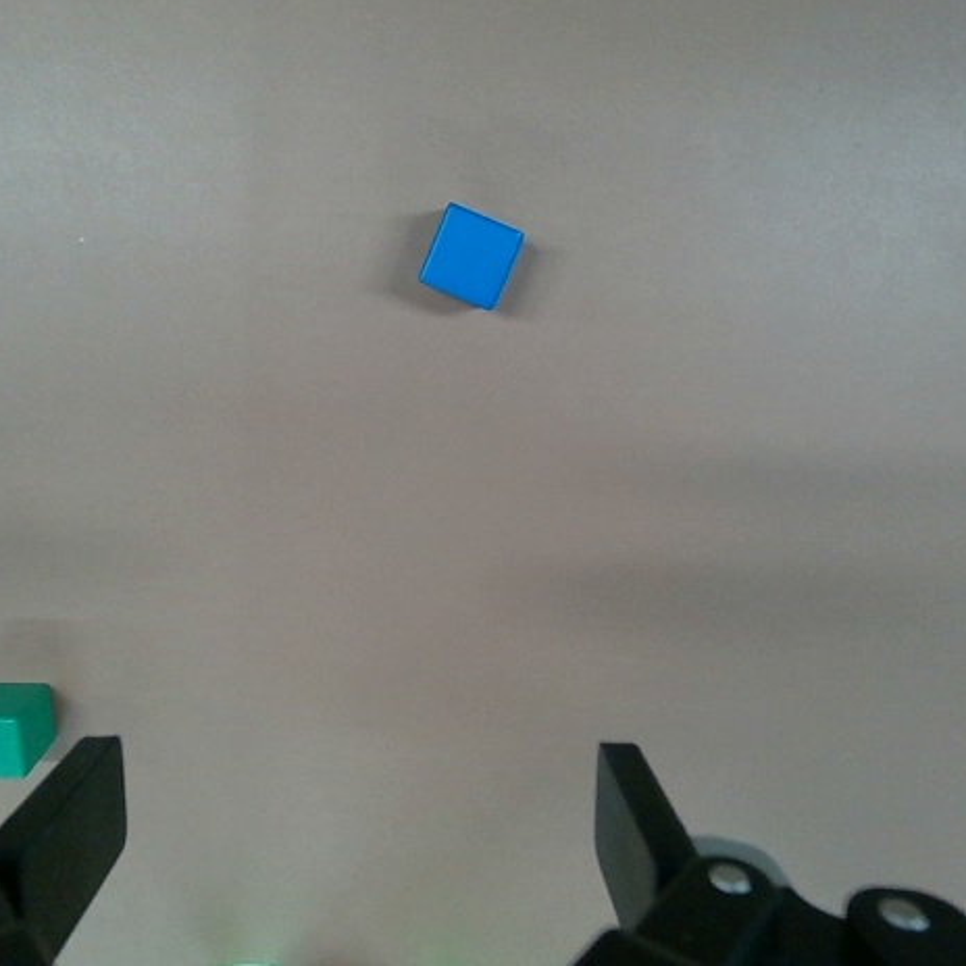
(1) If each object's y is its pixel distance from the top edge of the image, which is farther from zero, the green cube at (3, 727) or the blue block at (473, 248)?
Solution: the green cube
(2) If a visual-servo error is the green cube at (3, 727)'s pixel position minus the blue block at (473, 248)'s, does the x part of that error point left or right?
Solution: left
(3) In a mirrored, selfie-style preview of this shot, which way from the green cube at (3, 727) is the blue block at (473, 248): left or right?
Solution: left
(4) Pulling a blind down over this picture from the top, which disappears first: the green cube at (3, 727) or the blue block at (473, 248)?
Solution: the blue block
